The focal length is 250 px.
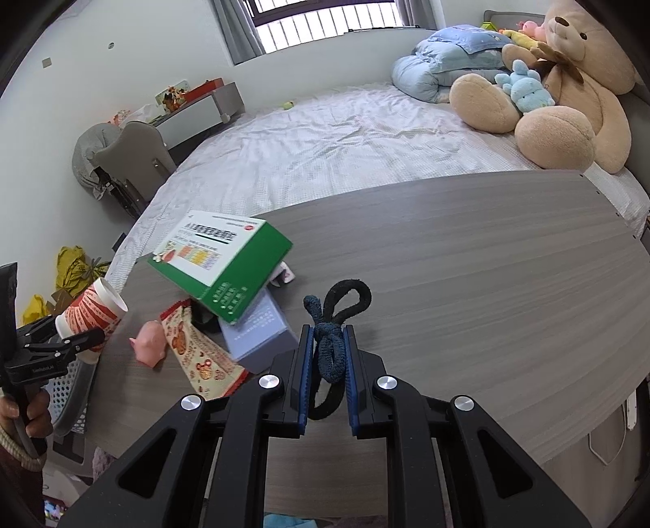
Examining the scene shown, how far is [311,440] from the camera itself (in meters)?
0.138

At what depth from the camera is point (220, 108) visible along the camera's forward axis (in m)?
1.035

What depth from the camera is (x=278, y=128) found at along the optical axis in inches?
34.96

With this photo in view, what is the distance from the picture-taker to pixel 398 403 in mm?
66

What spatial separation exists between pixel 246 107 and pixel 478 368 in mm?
1837

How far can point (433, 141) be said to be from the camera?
0.542 metres

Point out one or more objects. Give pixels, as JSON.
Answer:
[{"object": "dark knotted cord", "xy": [337, 321]}]

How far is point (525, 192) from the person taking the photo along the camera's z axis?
223mm

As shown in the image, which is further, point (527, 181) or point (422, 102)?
point (422, 102)

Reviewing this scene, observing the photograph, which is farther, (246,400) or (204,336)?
(204,336)

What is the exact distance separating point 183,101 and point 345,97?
3.391 feet

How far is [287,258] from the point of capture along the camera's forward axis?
0.807ft

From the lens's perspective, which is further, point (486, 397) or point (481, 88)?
point (481, 88)

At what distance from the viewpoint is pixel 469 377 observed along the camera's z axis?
13.6 centimetres

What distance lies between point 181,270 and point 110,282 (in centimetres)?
60.5

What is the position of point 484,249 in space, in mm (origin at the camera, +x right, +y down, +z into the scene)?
(143, -25, 193)

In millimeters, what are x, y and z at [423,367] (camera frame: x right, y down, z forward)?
(65, 60, 151)

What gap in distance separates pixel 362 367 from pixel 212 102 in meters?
1.450
